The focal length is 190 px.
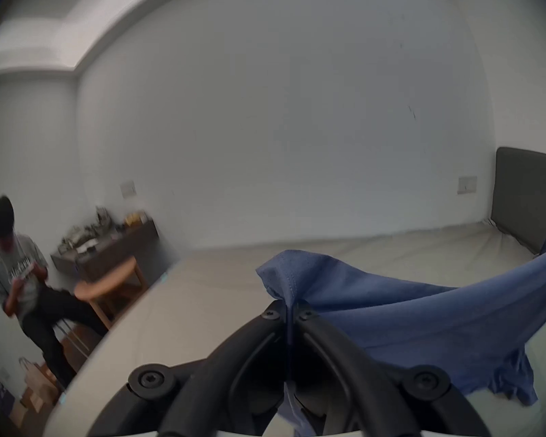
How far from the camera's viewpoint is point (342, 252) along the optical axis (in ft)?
2.775

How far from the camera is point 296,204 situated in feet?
3.140

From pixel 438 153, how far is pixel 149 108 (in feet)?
5.507

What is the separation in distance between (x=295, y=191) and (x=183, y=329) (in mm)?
768

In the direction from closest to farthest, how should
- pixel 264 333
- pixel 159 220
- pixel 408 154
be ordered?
pixel 264 333 → pixel 408 154 → pixel 159 220

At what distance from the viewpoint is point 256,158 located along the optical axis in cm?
91.6

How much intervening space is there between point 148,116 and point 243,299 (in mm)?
1174

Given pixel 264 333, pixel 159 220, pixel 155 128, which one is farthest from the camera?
pixel 159 220

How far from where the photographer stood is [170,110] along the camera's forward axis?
0.907 meters

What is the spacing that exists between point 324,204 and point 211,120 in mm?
721

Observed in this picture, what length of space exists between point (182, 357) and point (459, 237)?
1.302m

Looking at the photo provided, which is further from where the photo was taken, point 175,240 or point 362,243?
point 175,240

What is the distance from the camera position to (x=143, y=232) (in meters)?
1.092

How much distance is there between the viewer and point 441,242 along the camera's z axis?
0.702 metres

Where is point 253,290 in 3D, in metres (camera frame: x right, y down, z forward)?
(-0.078, 0.280, 0.719)

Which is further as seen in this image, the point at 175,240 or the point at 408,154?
the point at 175,240

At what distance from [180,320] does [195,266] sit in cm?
39.7

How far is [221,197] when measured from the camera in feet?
3.355

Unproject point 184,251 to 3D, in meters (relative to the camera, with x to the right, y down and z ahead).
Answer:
(-0.598, 0.223, 1.215)

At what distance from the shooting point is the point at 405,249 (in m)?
0.746

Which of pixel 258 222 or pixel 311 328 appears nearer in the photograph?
pixel 311 328

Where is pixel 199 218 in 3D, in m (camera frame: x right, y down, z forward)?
(-0.434, -0.002, 1.098)

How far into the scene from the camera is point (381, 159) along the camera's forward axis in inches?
31.42
